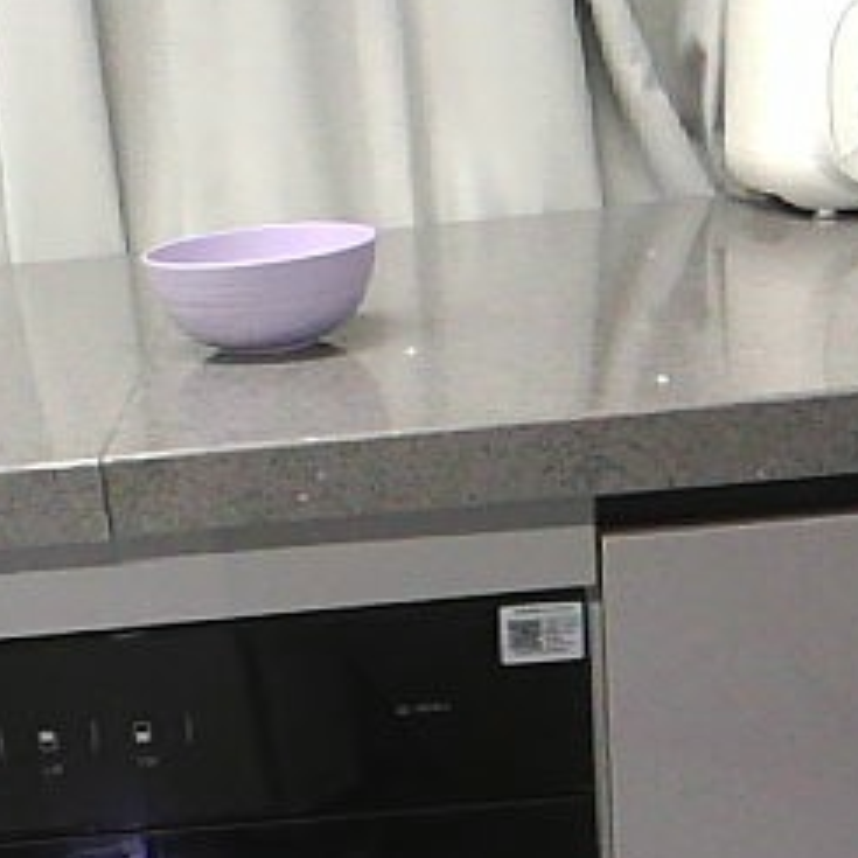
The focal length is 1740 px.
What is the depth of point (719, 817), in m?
0.866
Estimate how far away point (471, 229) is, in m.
1.330
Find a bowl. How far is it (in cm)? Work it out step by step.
Position in the image: (271, 285)
Opposite edges: (152, 287), (365, 287)
Size in the image = 365 − 152 = 213 px
Actual size ≈ 12.0 cm
Depth = focal length × actual size ÷ size in the image = 1740 × 12.0 ÷ 213 = 98.0 cm
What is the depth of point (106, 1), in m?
1.340
